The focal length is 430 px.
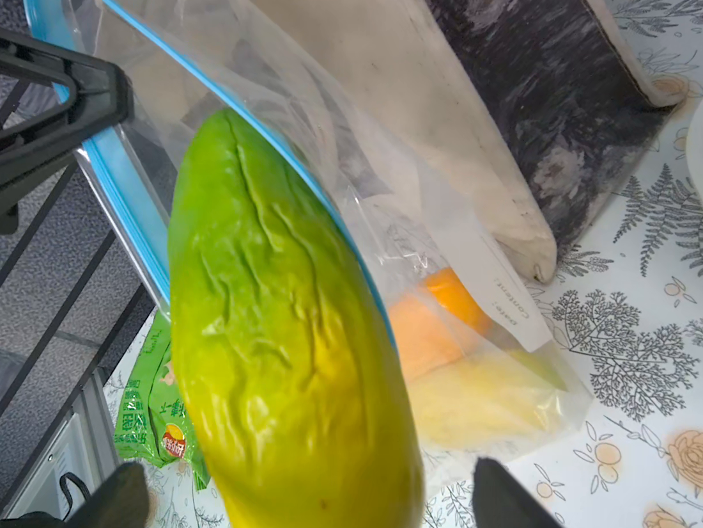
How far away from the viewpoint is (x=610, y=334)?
302 millimetres

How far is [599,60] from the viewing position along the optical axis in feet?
1.019

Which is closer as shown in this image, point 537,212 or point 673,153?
point 537,212

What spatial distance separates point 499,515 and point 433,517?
0.851 feet

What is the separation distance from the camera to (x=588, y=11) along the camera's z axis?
0.935ft

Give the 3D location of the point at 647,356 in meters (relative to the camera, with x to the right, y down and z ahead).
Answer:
(0.177, 0.051, 0.287)

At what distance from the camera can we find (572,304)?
12.62 inches

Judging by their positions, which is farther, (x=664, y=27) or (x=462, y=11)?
(x=664, y=27)

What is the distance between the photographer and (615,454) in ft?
0.913

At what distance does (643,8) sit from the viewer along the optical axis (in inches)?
14.77

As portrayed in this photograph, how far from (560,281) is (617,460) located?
110 mm

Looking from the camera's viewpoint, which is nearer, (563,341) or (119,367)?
(563,341)

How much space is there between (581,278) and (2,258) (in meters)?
0.651

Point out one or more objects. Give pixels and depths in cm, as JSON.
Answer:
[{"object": "wrinkled green-yellow mango", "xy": [280, 317], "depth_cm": 9.6}]

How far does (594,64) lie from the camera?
12.33 inches

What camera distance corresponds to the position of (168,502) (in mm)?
460

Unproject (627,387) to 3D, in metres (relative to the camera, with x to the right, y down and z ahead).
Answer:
(0.165, 0.069, 0.287)

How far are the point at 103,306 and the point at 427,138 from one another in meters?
0.569
